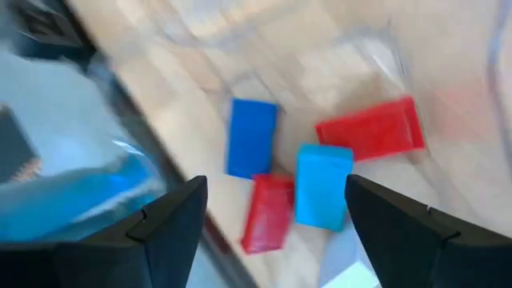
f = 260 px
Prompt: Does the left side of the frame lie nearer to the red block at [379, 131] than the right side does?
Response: no

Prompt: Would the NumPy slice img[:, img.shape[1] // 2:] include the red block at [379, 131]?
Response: yes

